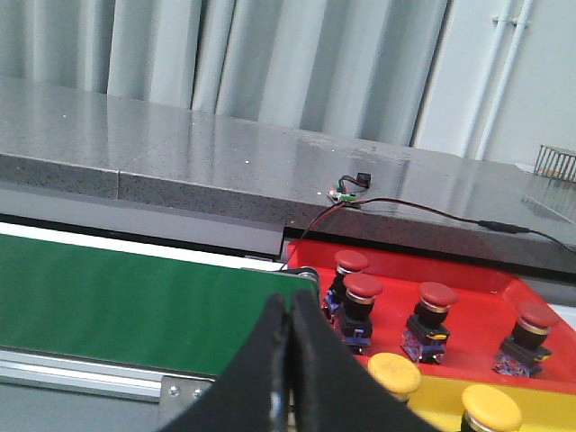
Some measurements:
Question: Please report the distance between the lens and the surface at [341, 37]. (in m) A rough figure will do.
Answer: 1.16 metres

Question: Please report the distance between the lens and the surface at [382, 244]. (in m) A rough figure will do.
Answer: 0.61 metres

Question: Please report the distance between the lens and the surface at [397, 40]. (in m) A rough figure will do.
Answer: 1.15 metres

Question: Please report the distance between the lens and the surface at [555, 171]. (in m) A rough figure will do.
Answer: 1.10 metres

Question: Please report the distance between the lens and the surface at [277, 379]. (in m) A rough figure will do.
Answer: 0.07 metres

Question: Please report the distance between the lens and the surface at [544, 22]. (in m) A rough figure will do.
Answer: 1.10 metres

